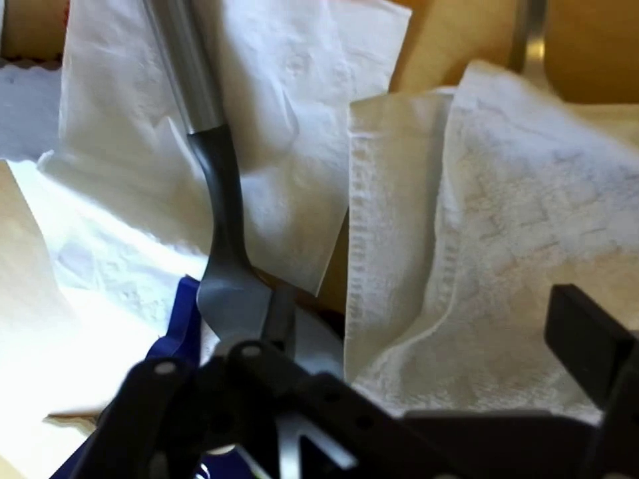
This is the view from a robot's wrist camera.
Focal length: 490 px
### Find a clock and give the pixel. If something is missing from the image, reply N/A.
N/A

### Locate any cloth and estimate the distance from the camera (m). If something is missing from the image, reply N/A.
(502,219), 0.178m

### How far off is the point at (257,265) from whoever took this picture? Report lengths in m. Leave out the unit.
0.295

